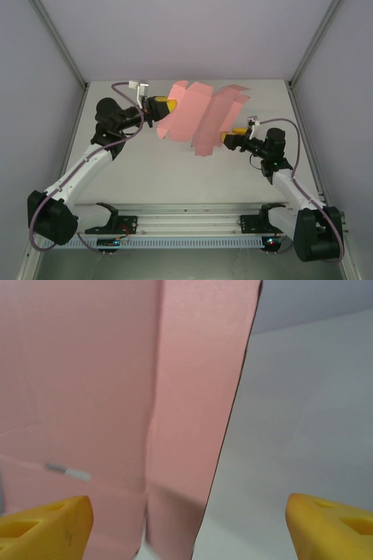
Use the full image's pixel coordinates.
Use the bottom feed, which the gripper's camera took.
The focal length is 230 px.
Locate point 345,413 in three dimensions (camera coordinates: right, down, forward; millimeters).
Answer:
(208, -7, 298)

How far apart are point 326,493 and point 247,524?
9.5 cm

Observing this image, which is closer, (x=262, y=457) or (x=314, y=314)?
(x=262, y=457)

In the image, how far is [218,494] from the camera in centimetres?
32.7

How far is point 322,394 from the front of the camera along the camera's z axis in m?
0.340

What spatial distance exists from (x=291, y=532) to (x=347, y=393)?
30.2cm

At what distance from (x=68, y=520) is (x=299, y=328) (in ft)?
1.838

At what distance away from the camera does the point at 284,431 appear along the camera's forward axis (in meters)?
0.335

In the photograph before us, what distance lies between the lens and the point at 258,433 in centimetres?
36.2

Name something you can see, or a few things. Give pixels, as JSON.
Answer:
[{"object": "pink panel", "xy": [117, 367]}]

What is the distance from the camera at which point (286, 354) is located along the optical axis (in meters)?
0.460

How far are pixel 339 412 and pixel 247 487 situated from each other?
16.0 centimetres

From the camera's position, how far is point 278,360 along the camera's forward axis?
462mm

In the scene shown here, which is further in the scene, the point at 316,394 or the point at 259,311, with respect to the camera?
the point at 259,311

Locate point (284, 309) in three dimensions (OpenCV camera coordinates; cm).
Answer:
(21.6, -24.6, 50.2)

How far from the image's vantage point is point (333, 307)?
443mm

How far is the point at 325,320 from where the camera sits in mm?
463

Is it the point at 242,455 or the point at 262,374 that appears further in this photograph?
the point at 262,374
